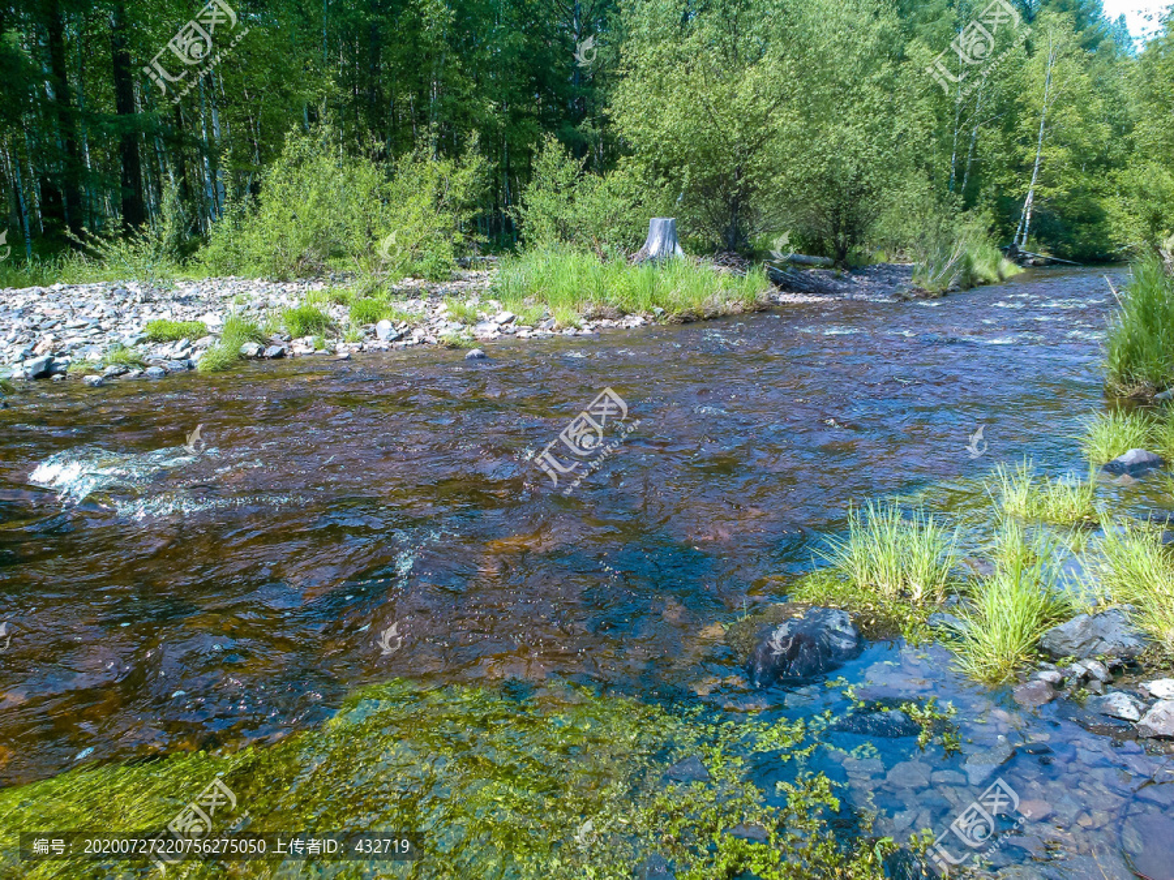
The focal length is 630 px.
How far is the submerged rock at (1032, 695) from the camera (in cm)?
291.4
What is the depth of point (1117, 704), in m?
2.771
